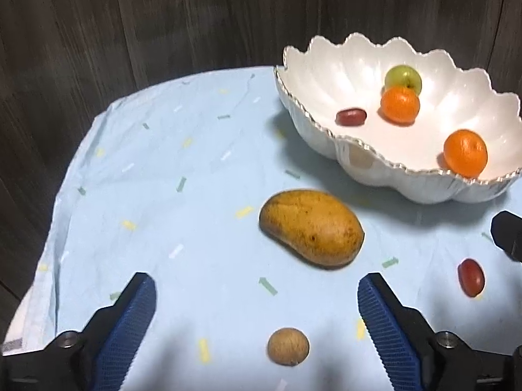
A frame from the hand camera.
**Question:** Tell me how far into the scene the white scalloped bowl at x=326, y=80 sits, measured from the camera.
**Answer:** 35.3 centimetres

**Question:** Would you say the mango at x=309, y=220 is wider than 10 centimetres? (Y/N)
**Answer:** N

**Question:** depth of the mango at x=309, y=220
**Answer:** 19.8 centimetres

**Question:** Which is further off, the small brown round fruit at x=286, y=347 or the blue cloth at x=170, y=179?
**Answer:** The blue cloth

